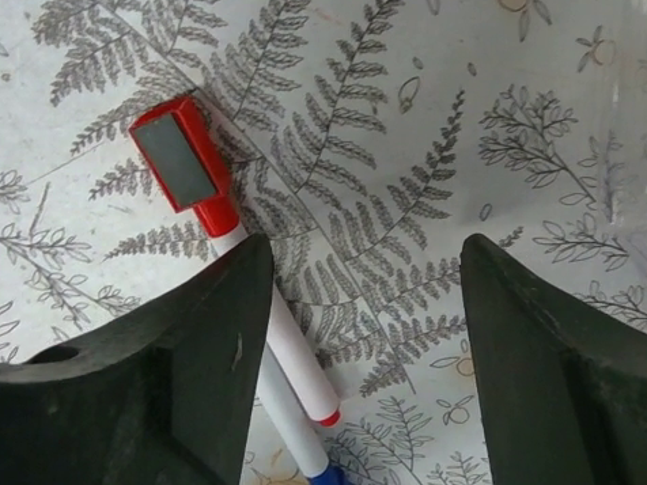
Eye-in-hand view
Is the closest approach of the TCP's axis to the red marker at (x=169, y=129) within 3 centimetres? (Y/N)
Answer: N
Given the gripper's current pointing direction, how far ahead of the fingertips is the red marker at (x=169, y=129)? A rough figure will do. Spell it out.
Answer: one centimetre
